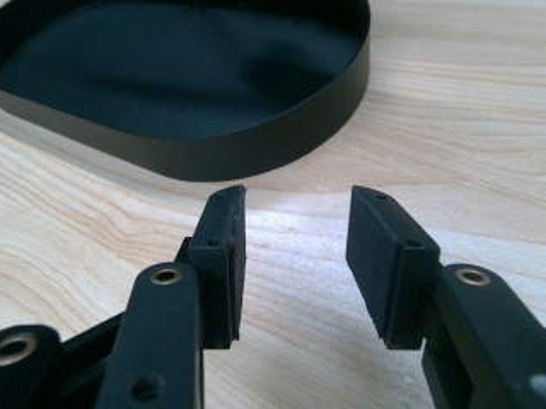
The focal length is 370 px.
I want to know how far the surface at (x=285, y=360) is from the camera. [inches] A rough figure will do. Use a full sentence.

The surface at (x=285, y=360) is at a depth of 5 in.

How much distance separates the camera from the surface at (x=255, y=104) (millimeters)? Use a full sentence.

Along the camera's viewing axis, the surface at (x=255, y=104) is 202 mm out.

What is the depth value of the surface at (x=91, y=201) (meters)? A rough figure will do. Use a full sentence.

Along the camera's viewing axis, the surface at (x=91, y=201) is 0.19 m out.

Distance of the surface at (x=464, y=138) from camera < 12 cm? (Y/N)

N

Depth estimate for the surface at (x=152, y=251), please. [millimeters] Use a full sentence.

The surface at (x=152, y=251) is at a depth of 161 mm.

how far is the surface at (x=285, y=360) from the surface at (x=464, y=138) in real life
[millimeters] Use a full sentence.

Taking depth into account, the surface at (x=464, y=138) and the surface at (x=285, y=360) are 121 mm apart.

